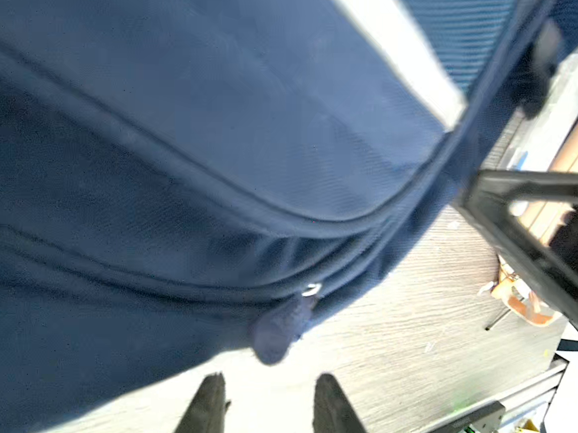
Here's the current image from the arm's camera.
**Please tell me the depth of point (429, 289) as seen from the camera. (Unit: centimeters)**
29.1 cm.

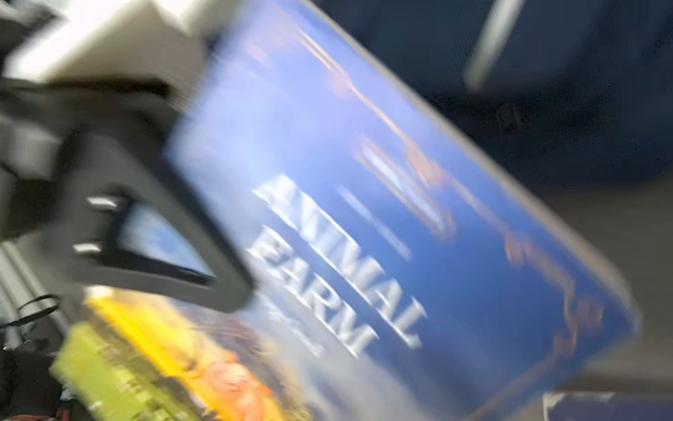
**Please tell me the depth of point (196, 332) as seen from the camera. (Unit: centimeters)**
18.5 cm.

